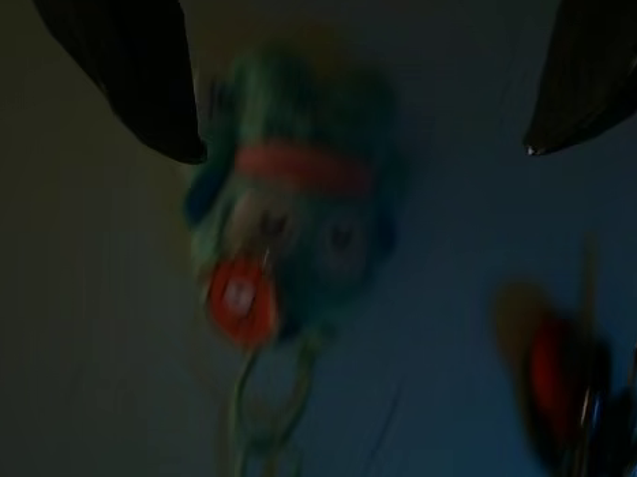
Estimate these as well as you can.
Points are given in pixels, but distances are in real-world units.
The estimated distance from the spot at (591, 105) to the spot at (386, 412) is 15 cm.
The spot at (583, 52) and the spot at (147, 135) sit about 7 cm from each other.
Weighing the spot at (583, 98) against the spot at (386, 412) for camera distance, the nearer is the spot at (583, 98).
